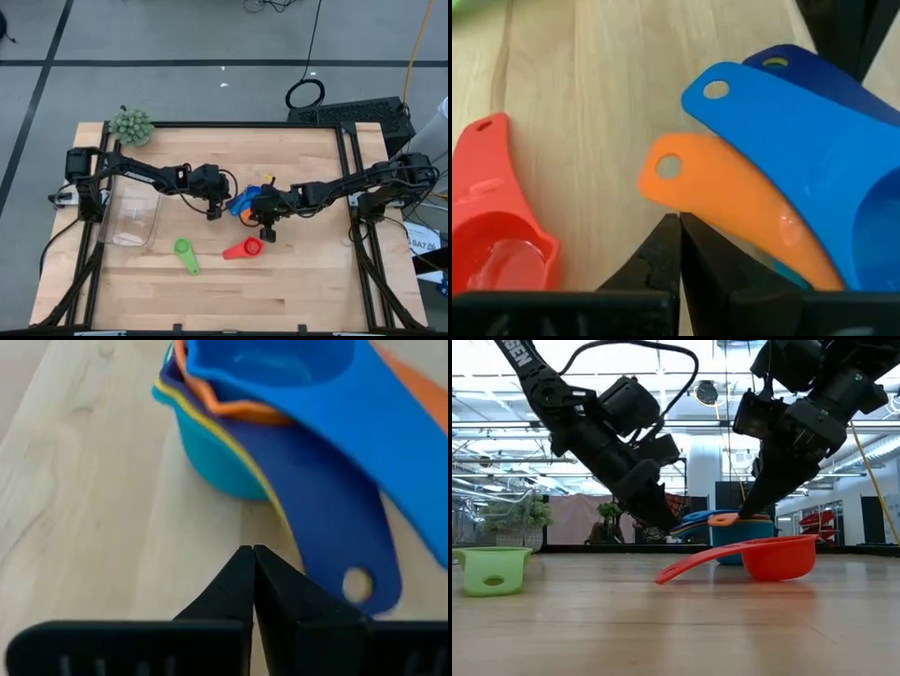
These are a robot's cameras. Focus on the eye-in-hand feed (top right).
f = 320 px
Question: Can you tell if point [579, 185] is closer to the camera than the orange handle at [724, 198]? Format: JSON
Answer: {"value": false}

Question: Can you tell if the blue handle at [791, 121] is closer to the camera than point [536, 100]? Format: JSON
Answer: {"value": true}

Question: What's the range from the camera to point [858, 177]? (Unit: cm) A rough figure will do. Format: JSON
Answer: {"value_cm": 9}

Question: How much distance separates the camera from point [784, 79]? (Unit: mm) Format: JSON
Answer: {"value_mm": 113}

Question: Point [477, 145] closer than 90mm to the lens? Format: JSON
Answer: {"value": false}

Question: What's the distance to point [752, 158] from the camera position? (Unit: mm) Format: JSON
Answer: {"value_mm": 101}

